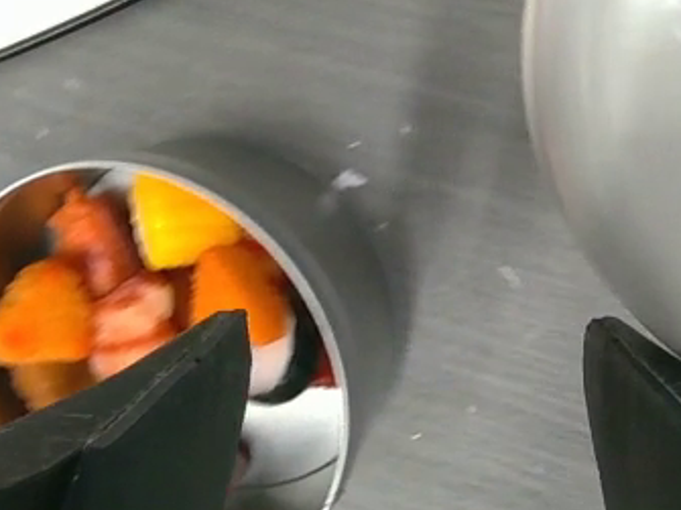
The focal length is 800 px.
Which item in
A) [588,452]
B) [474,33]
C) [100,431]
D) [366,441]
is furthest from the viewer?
[366,441]

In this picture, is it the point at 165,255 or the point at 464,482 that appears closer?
the point at 165,255

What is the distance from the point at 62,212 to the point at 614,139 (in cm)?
22.3

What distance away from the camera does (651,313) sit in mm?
107

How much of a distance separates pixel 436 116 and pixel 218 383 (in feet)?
0.500

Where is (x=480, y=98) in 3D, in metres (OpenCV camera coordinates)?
(0.046, -0.051, 0.256)

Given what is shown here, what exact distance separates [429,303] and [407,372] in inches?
1.09

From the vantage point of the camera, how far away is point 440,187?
267mm

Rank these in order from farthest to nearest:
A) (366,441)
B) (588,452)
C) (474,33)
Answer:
(366,441) > (588,452) > (474,33)

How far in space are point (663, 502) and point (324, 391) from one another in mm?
204

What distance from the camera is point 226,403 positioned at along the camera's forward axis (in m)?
0.140

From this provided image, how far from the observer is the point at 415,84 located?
0.261 meters

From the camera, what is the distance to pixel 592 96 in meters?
0.101

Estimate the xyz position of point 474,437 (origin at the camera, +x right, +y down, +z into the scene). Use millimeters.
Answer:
(49, 66, 285)

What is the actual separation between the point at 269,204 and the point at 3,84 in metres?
0.129

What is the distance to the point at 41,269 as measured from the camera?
0.272 meters

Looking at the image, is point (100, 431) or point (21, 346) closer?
point (100, 431)

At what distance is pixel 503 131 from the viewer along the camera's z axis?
25.6 centimetres

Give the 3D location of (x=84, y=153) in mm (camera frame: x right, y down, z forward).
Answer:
(-92, -37, 301)

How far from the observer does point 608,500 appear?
13.0 cm

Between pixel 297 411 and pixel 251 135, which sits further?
pixel 297 411

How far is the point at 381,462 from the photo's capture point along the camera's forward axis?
0.298 meters

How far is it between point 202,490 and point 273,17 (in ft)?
0.604
